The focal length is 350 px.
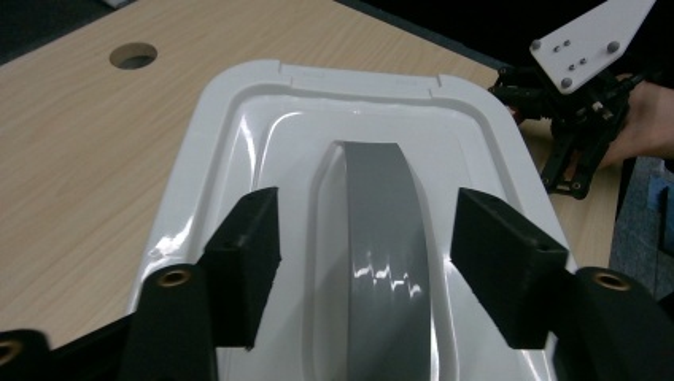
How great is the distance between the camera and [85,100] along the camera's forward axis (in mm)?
342

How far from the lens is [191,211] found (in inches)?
5.56

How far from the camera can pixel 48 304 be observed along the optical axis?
9.23 inches

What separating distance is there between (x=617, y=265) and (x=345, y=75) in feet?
3.98

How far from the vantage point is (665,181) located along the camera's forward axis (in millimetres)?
1243

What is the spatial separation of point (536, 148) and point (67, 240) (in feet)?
1.44

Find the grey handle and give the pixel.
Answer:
[382, 230]

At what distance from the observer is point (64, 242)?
26.0cm

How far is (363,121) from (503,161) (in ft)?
0.25

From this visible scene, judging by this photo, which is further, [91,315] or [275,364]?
[91,315]

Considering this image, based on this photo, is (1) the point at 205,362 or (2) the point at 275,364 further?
(2) the point at 275,364

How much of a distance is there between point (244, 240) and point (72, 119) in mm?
354

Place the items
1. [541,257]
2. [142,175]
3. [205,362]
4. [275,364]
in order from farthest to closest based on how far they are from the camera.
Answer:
[142,175]
[275,364]
[541,257]
[205,362]

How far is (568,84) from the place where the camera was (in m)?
0.26

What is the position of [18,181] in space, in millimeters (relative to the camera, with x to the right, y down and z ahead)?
(-264, -7, 284)

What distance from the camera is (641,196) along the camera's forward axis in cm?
119.3

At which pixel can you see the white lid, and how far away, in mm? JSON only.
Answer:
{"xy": [231, 135], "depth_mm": 171}

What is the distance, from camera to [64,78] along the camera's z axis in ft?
1.17

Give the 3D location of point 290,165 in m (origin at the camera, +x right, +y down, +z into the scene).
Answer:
(-0.022, -0.012, 0.170)
